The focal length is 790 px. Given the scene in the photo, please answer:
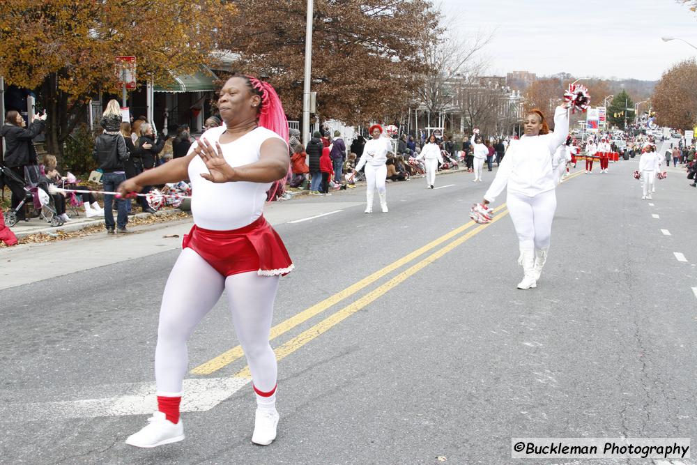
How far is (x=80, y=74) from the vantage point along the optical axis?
16.0 m

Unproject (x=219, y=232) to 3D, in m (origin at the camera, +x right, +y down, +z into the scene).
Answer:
(-0.62, 0.00, 3.79)

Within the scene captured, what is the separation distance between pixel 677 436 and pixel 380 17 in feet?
86.9

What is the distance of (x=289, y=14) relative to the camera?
2848 centimetres

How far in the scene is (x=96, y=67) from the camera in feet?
51.4

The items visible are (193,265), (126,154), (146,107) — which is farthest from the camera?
(146,107)

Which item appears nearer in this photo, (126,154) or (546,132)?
(546,132)

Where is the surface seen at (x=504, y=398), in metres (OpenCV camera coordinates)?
(0.96, 1.03, 4.88)

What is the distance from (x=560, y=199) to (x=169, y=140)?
1068 centimetres

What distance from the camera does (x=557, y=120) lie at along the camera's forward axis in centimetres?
809

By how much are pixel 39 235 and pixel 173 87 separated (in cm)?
1375

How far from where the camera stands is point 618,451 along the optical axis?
412cm

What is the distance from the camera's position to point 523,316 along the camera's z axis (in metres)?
7.13

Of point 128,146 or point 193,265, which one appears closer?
point 193,265

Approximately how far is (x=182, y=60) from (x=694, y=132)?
54.8m

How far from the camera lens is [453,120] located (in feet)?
231

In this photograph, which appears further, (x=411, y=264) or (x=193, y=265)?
(x=411, y=264)

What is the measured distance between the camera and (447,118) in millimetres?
68125

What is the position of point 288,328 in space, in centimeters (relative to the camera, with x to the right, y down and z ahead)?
(-49, 78, 647)

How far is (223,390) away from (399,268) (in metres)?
4.83

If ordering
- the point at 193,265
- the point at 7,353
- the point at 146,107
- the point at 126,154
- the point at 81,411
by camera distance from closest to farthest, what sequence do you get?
the point at 193,265 < the point at 81,411 < the point at 7,353 < the point at 126,154 < the point at 146,107

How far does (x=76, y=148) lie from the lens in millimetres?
20828

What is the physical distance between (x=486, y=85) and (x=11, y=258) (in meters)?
48.5
